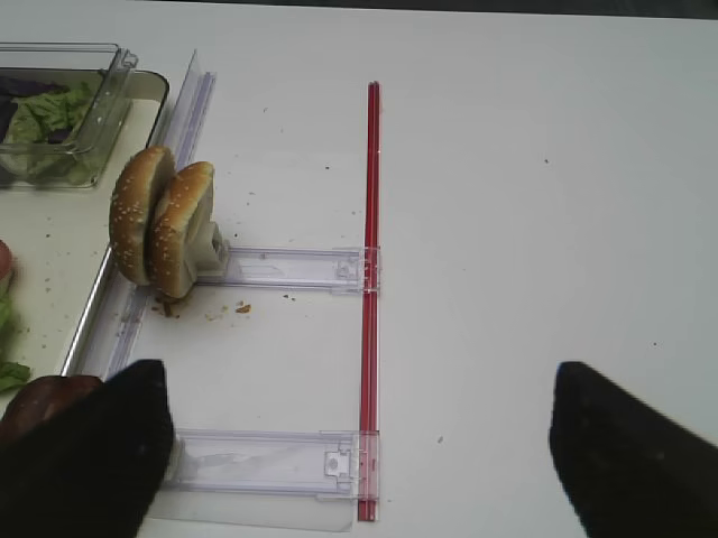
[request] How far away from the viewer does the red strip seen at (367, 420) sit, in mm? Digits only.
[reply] 340
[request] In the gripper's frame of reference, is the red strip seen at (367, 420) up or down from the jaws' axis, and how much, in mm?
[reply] 148 down
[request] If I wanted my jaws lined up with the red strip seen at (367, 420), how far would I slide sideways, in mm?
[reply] 5 right
